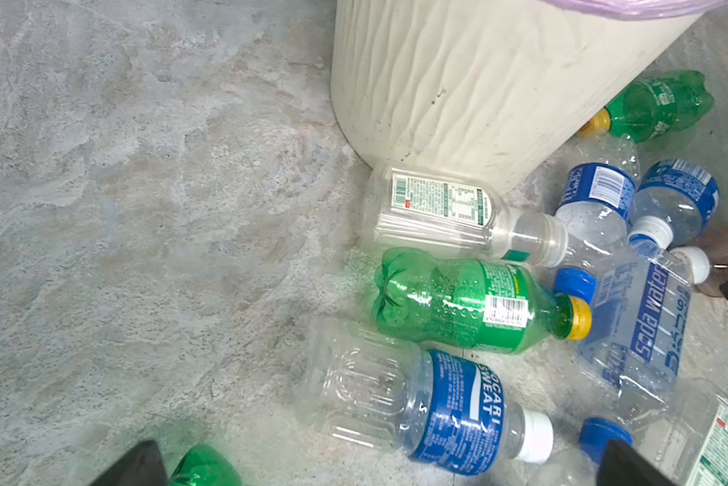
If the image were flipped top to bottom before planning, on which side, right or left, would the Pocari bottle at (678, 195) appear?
right
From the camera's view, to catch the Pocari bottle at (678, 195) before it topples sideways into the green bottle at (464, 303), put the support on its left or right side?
left
